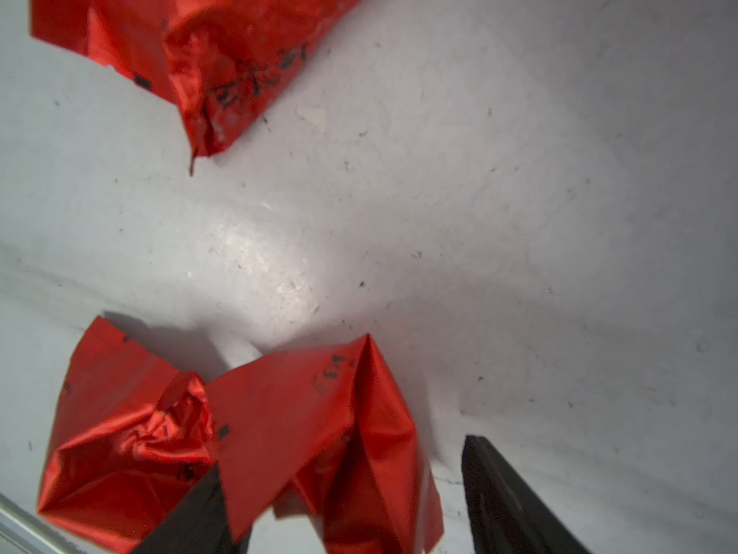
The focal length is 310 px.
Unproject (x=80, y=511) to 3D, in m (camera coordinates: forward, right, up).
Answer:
(0.087, -0.083, -0.063)

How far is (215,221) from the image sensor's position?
97mm

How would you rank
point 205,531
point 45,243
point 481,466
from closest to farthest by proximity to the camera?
point 205,531 → point 481,466 → point 45,243

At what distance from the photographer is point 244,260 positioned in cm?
9.9

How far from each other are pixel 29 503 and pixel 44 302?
0.105 meters

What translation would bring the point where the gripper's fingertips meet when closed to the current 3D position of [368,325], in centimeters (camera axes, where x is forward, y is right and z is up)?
(0.5, 0.1, 3.6)

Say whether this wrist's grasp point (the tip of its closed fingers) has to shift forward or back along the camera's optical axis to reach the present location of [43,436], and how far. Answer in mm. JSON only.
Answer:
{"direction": "forward", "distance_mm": 35}

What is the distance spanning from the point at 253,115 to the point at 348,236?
0.040 metres

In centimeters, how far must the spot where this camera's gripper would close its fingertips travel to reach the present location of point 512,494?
4.2

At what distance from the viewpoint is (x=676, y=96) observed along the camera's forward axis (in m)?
0.076

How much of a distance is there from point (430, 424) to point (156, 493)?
3.52 inches

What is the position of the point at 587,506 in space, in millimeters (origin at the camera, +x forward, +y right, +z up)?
(109, 76, -75)

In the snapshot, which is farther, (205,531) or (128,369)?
(128,369)

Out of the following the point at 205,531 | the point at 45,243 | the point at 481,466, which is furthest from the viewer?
the point at 45,243

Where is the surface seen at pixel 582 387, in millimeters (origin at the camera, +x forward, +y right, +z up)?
(98, 67, -32)

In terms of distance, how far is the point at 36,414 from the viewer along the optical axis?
5.01 inches

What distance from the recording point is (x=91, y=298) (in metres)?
0.109

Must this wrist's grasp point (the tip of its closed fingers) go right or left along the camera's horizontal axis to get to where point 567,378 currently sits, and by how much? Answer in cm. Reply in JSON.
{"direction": "right", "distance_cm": 6.3}

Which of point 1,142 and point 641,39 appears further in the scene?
point 1,142

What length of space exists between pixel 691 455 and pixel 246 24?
168 millimetres

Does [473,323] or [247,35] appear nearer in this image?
[247,35]

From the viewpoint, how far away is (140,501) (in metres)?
0.093

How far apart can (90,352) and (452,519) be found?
14.1 centimetres

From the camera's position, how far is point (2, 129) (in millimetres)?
96

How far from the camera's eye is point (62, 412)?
9.3 centimetres

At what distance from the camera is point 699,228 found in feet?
0.272
